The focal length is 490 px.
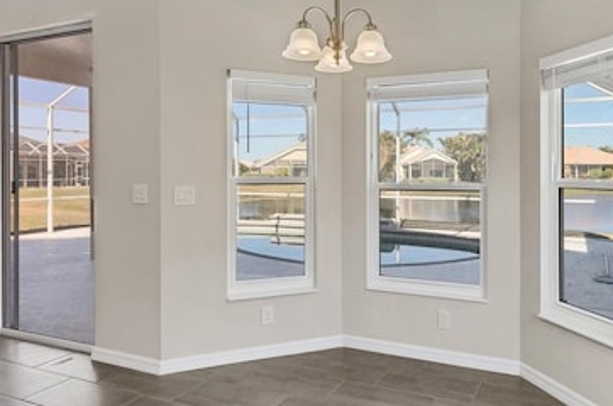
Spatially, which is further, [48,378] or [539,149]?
[48,378]

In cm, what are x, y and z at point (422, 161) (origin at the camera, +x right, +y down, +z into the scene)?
(85, -30, 345)

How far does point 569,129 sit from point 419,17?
4.28ft

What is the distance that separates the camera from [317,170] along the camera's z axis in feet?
12.0

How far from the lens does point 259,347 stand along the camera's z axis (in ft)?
12.1

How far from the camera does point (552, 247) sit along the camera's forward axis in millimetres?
2852

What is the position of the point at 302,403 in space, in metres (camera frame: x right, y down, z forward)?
(0.00, 1.15, 2.95)

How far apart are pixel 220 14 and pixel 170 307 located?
2.01 metres

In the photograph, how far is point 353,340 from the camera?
12.4 ft

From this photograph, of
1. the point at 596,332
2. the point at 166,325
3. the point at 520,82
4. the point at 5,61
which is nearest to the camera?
the point at 596,332

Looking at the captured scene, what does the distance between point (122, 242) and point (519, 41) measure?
3.00 meters

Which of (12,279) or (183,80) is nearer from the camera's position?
(183,80)

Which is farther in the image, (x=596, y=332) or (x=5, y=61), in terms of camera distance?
(x=5, y=61)

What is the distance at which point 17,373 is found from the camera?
3.65 m

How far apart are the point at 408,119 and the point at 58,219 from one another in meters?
2.84

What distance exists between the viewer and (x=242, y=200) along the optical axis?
146 inches

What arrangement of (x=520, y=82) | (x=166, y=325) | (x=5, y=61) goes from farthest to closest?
(x=5, y=61)
(x=166, y=325)
(x=520, y=82)

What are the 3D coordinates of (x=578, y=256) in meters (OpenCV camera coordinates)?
(1.62, 0.32, 2.74)

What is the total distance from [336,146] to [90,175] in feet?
5.88

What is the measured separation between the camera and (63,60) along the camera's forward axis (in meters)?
4.11

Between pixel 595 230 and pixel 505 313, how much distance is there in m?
0.86

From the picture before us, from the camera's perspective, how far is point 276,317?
3.71 meters

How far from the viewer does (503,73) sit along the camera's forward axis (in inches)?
119
